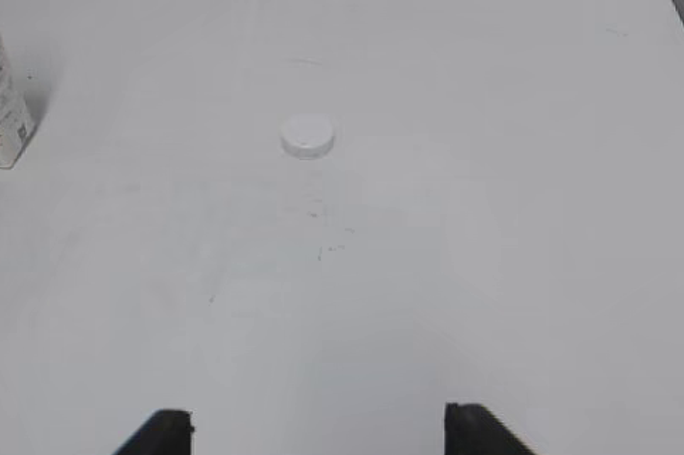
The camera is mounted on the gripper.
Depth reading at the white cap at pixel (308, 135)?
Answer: 52.7 centimeters
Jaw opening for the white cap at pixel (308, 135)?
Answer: 4.0 centimeters
